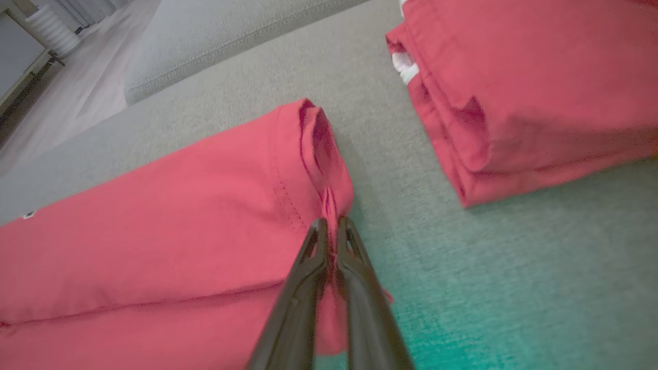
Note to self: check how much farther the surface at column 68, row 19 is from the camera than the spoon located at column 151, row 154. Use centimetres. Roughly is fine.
Spoon not found
